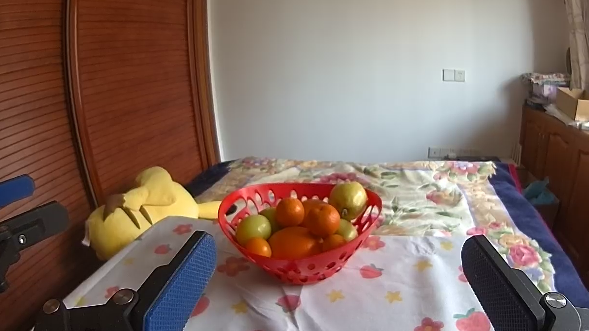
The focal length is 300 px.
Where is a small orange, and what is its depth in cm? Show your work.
Pixel: (321, 220)
Edges: (311, 233), (335, 208)
Apparent span = sqrt((335 - 311)**2 + (233 - 208)**2) = 35 px
Physical span ~ 4.5 cm
Distance from the camera = focal length * physical span / apparent span = 300 * 4.5 / 35 = 38.6 cm
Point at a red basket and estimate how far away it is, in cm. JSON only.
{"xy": [308, 270], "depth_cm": 34.8}
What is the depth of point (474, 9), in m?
1.836
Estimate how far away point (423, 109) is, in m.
2.133
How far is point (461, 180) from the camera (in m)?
1.308
